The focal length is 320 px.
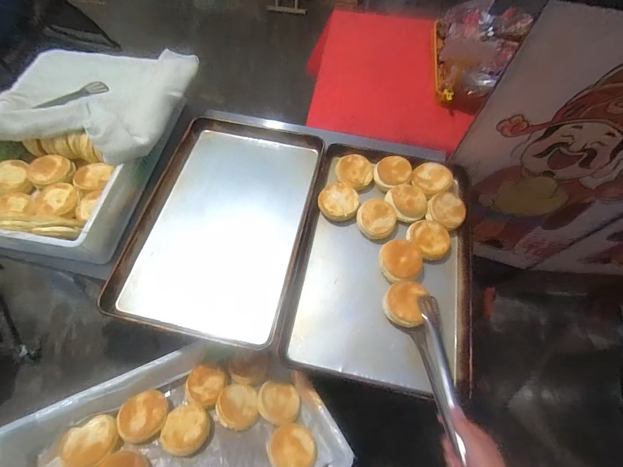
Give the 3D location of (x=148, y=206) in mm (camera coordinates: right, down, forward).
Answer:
(-422, -71, 819)

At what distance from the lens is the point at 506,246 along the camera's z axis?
46.11 inches

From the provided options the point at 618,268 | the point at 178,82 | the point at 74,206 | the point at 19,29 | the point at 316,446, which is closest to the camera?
the point at 316,446

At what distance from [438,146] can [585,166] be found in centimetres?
38.1

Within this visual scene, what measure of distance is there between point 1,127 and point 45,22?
1.685 metres

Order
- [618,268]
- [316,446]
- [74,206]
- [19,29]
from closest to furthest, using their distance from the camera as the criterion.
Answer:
[316,446], [74,206], [618,268], [19,29]

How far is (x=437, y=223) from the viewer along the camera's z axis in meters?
0.792

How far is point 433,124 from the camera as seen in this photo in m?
1.112

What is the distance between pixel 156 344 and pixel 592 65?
5.762ft

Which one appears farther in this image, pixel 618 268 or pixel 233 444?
pixel 618 268

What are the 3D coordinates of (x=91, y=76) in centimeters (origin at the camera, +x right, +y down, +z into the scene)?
(-61.1, -43.7, 87.8)

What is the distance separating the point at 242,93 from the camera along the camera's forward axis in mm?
2213

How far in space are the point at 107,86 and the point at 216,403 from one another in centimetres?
88.2

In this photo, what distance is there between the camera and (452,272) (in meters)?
0.779

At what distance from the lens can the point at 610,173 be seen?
77.5 cm

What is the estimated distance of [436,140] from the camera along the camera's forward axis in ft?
3.449

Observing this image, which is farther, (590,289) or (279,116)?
(279,116)

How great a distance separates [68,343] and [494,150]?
5.955 ft

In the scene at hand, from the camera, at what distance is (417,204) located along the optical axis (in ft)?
2.619

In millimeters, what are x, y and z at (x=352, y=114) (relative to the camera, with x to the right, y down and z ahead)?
(145, -426, 1129)

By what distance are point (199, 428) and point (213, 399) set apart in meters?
0.071

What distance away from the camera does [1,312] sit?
147.8 centimetres

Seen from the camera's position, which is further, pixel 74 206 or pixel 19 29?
pixel 19 29
